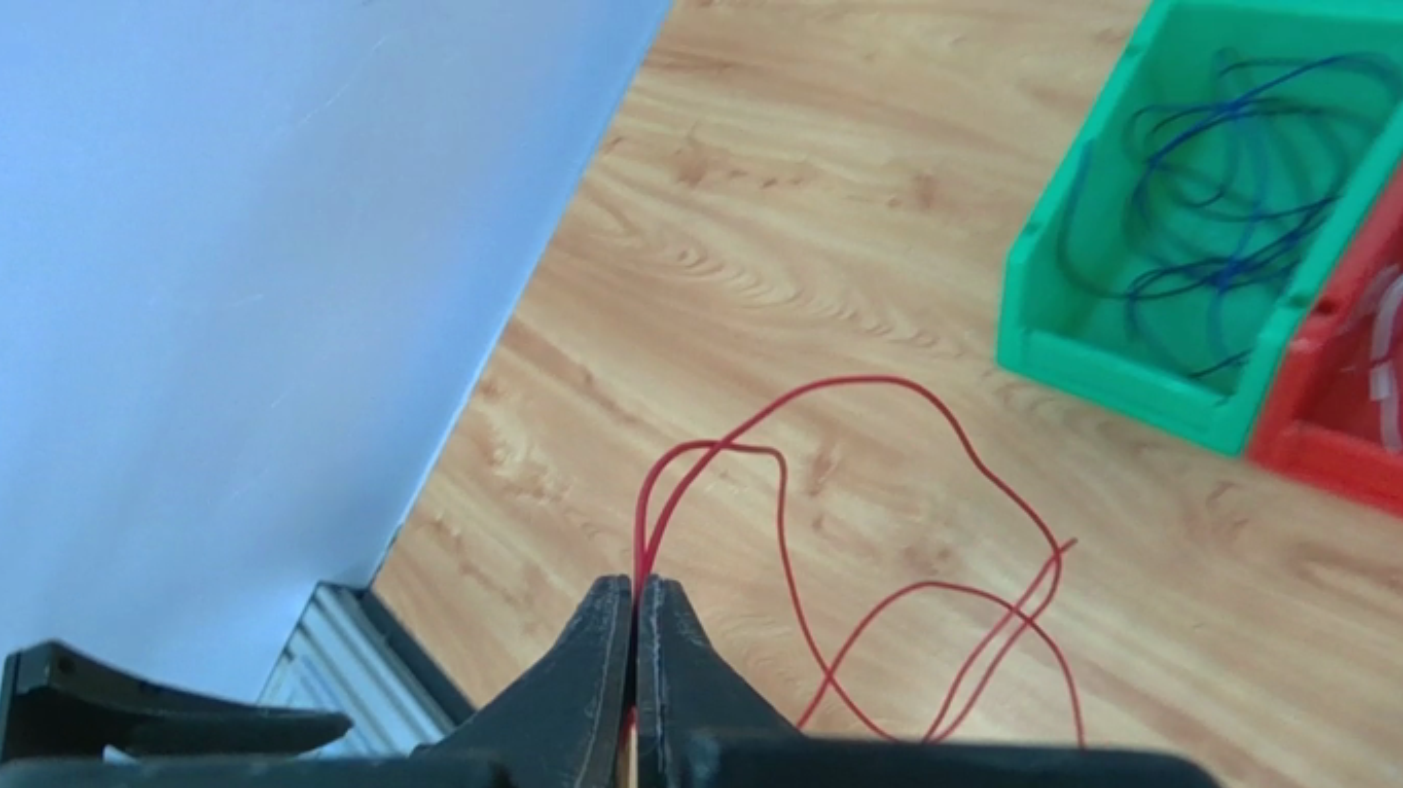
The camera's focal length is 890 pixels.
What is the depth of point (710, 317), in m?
0.61
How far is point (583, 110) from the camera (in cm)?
74.9
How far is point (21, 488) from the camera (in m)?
0.62
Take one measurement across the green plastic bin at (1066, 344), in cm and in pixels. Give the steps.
Actual span ≈ 12.1 cm
Edges: (1098, 103), (1346, 245)
Apparent span = √((1346 − 1098)² + (245 − 103)²) = 286 px
